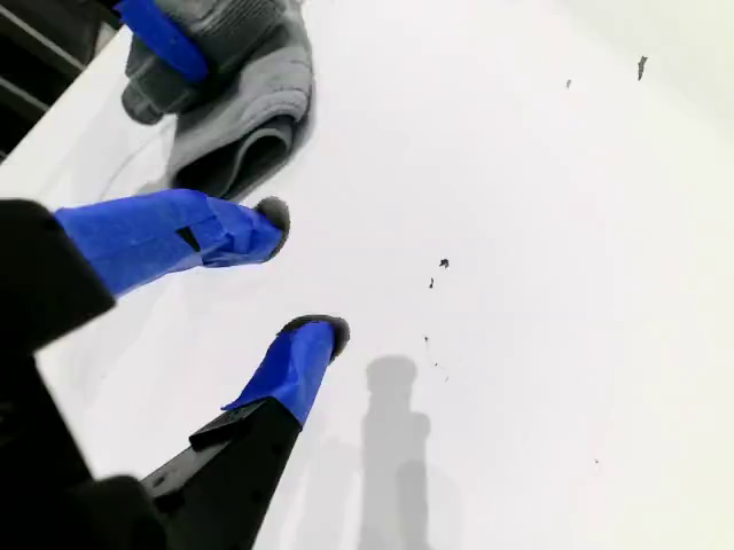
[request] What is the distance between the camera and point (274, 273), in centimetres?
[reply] 23.3
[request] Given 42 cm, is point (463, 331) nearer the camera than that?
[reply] yes
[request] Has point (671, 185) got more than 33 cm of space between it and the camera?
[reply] no
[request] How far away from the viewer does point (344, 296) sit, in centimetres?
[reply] 20.4
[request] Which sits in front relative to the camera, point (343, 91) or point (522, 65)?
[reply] point (522, 65)
